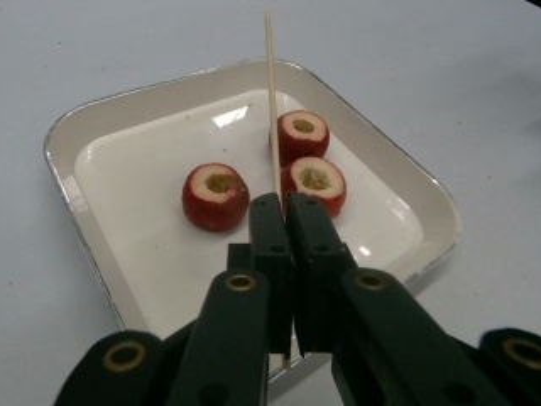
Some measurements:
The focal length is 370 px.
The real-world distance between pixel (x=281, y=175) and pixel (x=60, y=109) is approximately 131 mm.
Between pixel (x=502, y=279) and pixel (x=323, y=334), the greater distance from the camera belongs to pixel (x=502, y=279).
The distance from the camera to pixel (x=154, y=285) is 141 mm.
